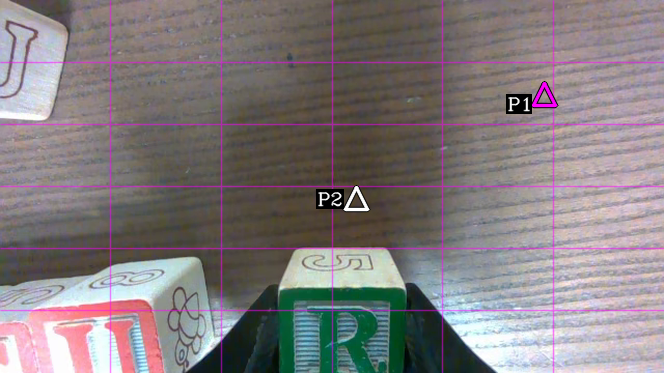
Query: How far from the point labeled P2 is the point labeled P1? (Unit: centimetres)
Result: 6.5 cm
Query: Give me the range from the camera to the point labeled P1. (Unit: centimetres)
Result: 10.1 cm
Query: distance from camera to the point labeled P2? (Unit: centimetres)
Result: 10.5 cm
